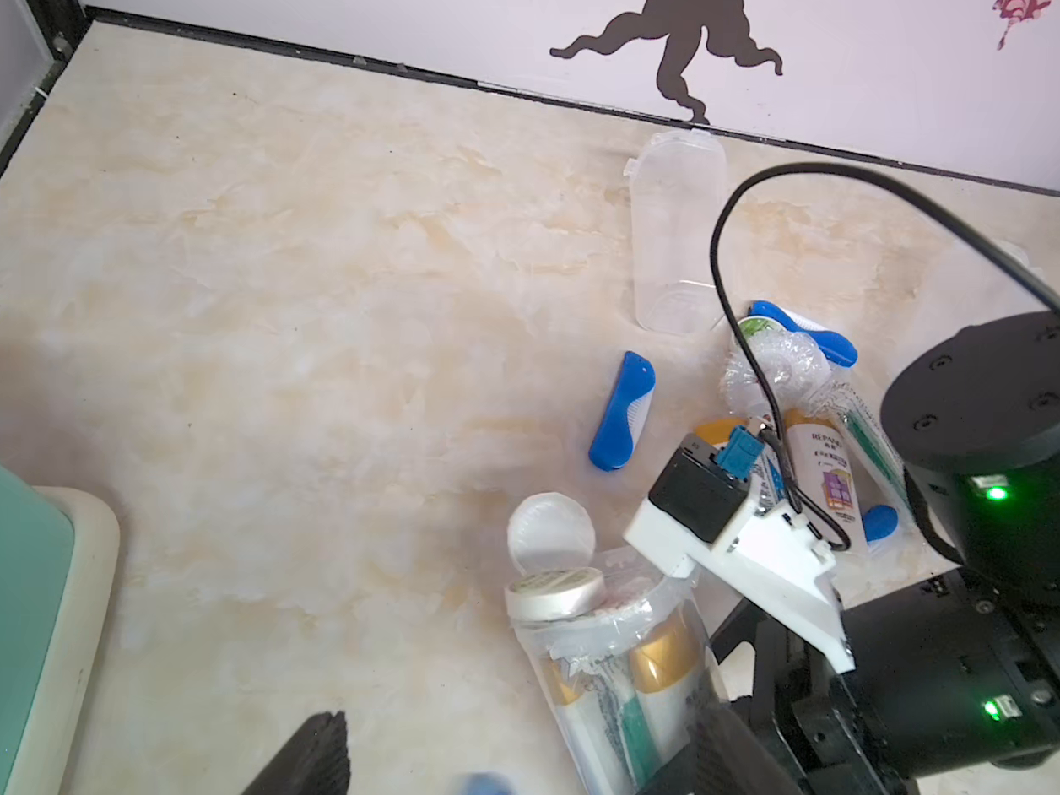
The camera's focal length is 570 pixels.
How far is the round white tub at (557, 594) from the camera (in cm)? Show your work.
Actual size ~ 4.2 cm
Edge pixels: (507, 602), (605, 588)
Size in pixels = sqrt((605 - 507)**2 + (602 - 588)**2) = 99 px
Distance = focal length * actual size / size in pixels = 570 * 4.2 / 99 = 24.2 cm
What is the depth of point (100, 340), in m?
0.364
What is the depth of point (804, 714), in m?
0.191
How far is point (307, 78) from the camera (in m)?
0.520
